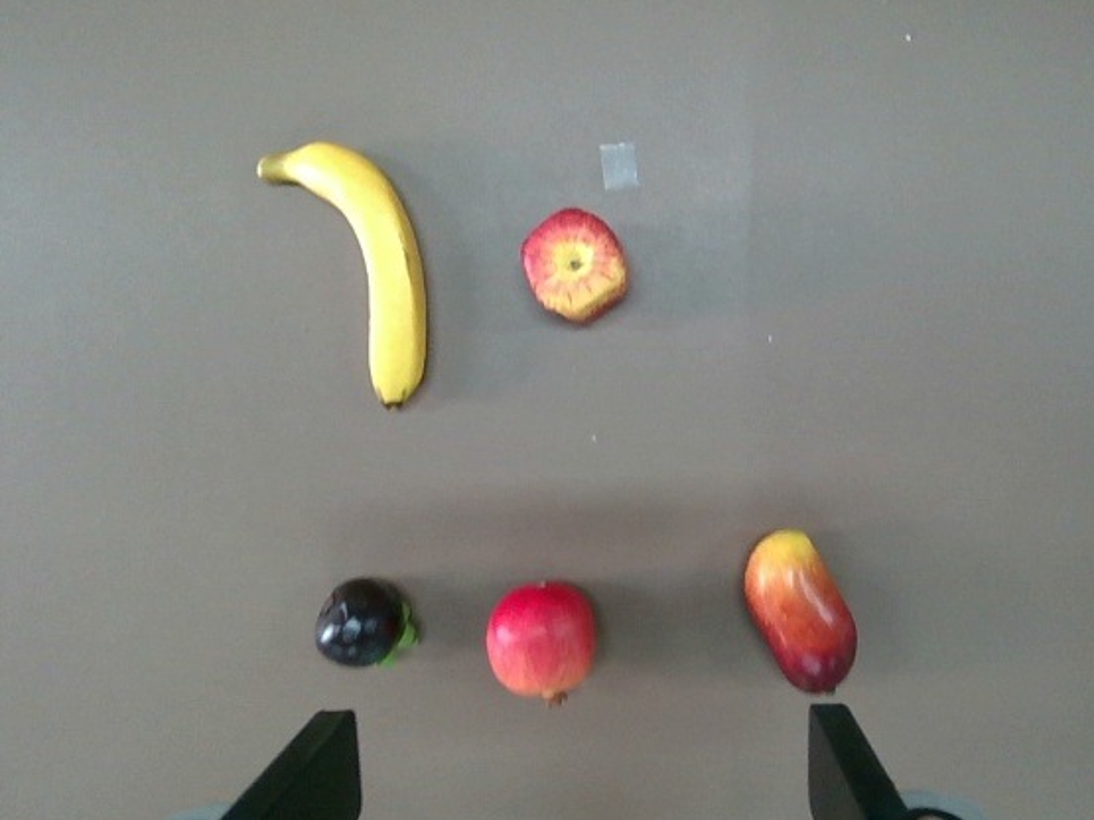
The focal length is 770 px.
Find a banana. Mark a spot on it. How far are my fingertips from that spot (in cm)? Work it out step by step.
Where the fingertips would meet: at (589, 725), depth ≈ 16.4 cm
Banana: at (336, 172), depth ≈ 50.8 cm
Forward = object depth - fingertip depth = 50.8 - 16.4 = 34.4 cm
Right of the fingertips ≈ -19.1 cm
Down from the fingertips ≈ -23.9 cm
Total distance = sqrt(forward^2 + right^2 + down^2) = sqrt(34.4^2 + (-19.1)^2 + (-23.9)^2) = 46.0 cm
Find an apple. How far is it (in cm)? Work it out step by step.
Position in the image: (572, 255)
Edges: (550, 215), (600, 314)
Apparent size = sqrt((600 - 550)^2 + (314 - 215)^2) = 111 px
Actual size ≈ 7.0 cm
Depth = focal length * actual size / apparent size = 770 * 7.0 / 111 = 48.6 cm
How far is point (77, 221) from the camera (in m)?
0.538
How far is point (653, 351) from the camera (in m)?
0.551
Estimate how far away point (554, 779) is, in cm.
60.4
